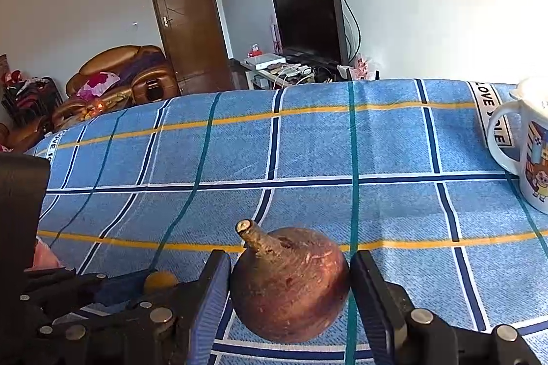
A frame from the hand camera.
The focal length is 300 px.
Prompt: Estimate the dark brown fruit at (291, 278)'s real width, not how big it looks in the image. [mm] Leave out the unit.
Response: 45

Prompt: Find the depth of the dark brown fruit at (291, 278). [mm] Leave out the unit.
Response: 101

